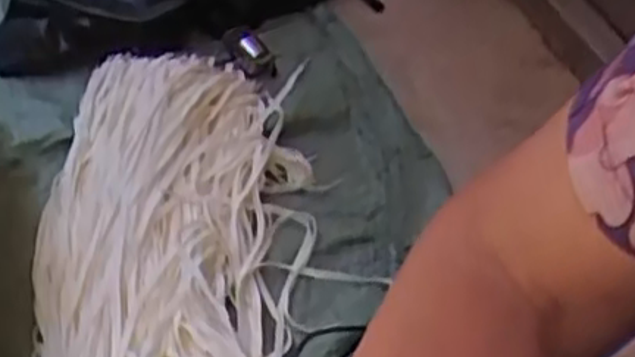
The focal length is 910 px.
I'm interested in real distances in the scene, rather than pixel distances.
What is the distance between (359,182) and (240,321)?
244 millimetres

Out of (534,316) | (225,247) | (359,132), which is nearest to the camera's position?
(534,316)

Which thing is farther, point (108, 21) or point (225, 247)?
point (108, 21)

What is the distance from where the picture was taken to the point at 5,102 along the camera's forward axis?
1.083 metres

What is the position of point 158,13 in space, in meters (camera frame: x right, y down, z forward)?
(-0.199, -0.205, 1.132)

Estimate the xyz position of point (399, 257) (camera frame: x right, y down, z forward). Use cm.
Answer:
(8.5, 8.4, 96.3)

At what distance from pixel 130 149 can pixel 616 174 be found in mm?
727

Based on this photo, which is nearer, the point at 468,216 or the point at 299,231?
the point at 468,216

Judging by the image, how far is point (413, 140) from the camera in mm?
1062

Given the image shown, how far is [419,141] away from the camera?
1.064 m

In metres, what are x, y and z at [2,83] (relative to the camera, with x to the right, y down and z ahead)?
(-0.394, -0.120, 1.113)

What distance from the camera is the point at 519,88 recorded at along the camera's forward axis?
118.4 cm

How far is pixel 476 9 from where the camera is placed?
4.005 feet

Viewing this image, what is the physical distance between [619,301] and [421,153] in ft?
2.407

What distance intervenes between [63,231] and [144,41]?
30.4 cm

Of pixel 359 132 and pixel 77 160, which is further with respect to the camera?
pixel 359 132

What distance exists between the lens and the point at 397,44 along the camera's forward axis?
1.180 metres

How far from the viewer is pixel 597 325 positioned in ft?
1.117

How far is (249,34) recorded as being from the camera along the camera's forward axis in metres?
1.138

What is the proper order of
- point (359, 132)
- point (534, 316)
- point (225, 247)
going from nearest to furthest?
1. point (534, 316)
2. point (225, 247)
3. point (359, 132)

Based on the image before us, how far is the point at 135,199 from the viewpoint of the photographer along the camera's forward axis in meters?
0.910

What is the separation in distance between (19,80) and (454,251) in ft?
2.979

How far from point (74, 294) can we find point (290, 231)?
241 millimetres
